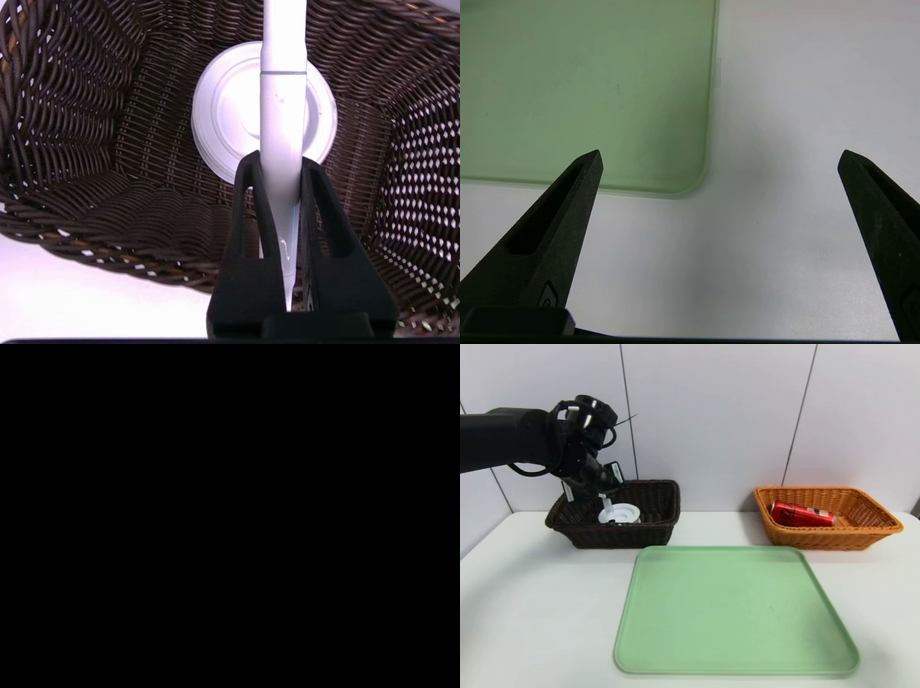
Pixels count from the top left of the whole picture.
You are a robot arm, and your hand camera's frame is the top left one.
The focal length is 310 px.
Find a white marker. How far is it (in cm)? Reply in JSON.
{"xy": [282, 119], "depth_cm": 10.3}
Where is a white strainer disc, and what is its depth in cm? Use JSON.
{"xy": [226, 114], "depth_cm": 22.6}
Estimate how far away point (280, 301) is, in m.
0.068
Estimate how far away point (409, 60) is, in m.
0.229
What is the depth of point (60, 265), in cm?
22.9
